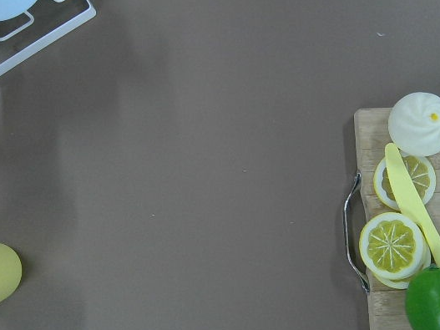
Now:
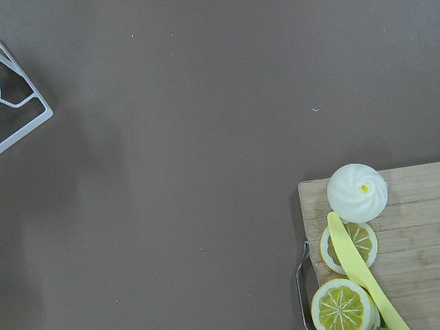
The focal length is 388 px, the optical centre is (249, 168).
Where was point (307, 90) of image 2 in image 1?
[374, 12]
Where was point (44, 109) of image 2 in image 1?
[87, 7]
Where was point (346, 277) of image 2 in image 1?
[400, 212]
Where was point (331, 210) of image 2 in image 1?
[391, 140]
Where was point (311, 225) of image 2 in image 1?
[365, 156]
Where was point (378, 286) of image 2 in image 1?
[433, 225]
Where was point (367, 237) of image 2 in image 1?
[426, 174]
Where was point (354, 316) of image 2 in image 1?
[404, 252]
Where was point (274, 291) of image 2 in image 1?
[318, 221]
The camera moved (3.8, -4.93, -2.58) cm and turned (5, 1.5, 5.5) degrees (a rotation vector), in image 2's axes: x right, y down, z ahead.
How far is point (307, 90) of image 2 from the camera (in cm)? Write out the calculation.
In image 1: (374, 12)
Lens distortion: small
Corrected for the turn = (374, 12) rotated by (-5, -1.5, -5.5) degrees = (346, 41)
Parallax in y = 41 - 90 = -49 px
Pixels from centre = 41 - 168 = -127 px
Depth = (focal length · move down - pixels from centre · move ahead) / parallax = (388 · (-4.93) - (-127) · (-2.58)) / (-49) = (-1912.84 - 327.66) / (-49) = -2240.5 / (-49) = 45.7 cm
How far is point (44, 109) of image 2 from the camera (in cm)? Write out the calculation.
In image 1: (87, 7)
Lens distortion: small
Corrected for the turn = (87, 7) rotated by (-5, -1.5, -5.5) degrees = (67, 60)
Parallax in y = 60 - 109 = -49 px
Pixels from centre = 60 - 168 = -108 px
Depth = (focal length · move down - pixels from centre · move ahead) / parallax = (388 · (-4.93) - (-108) · (-2.58)) / (-49) = (-1912.84 - 278.64) / (-49) = -2191.48 / (-49) = 44.7 cm
